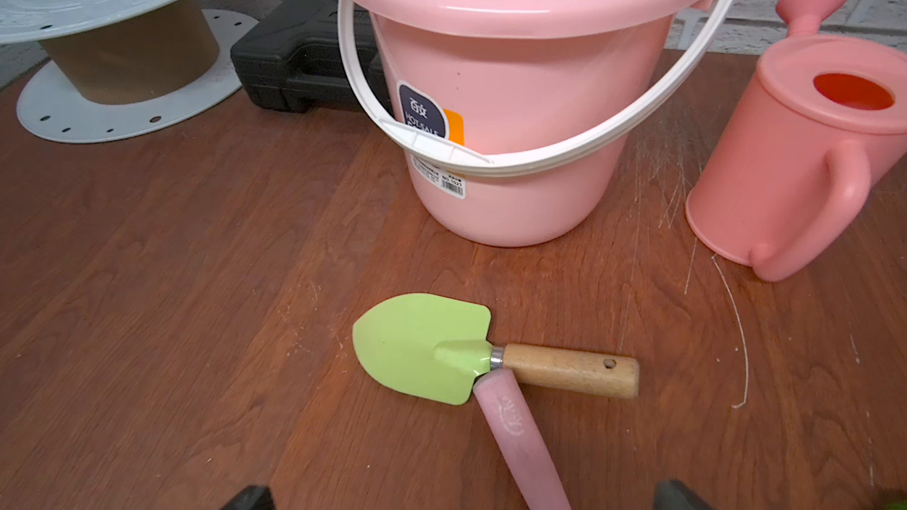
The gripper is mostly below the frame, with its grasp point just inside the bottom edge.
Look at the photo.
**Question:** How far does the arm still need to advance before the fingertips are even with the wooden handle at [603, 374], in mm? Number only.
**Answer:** 120

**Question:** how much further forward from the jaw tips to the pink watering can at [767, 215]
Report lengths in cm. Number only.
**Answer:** 19.4

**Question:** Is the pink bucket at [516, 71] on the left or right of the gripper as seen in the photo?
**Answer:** right

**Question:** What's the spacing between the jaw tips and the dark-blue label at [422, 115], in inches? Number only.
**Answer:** 7.6

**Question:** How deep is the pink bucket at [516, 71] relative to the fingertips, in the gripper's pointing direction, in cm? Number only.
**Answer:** 14.3

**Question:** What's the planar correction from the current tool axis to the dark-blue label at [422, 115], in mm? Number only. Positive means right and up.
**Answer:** (-28, 67)

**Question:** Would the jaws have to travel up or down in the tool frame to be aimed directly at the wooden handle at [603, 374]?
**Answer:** down

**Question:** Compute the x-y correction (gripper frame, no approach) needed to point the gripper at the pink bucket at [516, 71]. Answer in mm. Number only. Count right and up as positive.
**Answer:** (21, 88)

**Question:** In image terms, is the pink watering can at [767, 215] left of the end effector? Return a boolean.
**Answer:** false

